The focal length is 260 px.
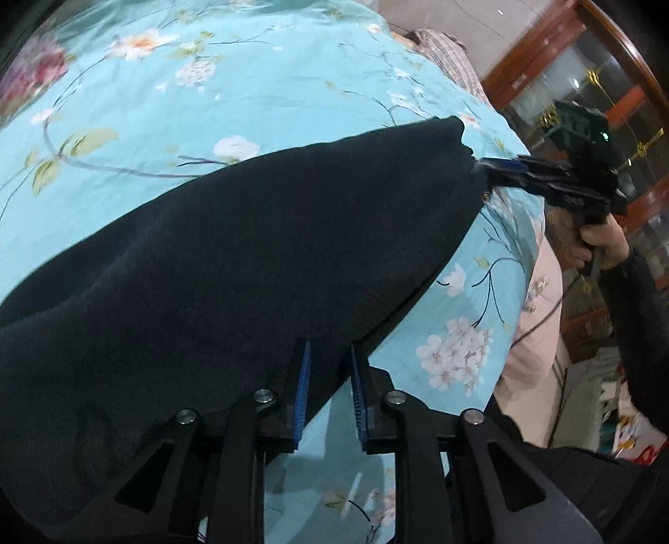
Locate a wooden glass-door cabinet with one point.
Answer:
(586,84)

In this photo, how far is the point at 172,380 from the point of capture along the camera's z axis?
0.314 ft

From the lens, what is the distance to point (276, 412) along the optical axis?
2.79 inches

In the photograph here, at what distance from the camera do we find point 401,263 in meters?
0.15

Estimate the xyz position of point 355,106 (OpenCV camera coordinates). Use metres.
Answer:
(0.026, -0.173, 0.213)

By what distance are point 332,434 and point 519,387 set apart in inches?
59.88

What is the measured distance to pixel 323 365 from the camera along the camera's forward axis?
0.12m

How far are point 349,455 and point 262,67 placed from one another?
13.26 inches

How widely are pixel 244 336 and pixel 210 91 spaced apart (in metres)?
0.21

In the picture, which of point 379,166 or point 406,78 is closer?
point 379,166

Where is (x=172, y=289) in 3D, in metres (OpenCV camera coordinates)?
(-0.073, 0.004, 0.105)

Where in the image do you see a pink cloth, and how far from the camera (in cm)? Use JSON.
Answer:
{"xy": [534, 317], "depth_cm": 92.9}

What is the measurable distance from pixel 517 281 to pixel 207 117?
1.030ft

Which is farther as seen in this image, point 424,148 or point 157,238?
point 424,148

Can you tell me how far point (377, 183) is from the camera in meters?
0.16

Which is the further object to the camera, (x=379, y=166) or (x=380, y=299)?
(x=379, y=166)

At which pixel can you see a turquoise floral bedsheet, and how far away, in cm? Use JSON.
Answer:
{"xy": [188, 96], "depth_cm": 15.5}

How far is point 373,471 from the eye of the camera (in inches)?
4.59

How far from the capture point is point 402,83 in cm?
28.4

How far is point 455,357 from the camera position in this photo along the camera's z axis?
155 millimetres
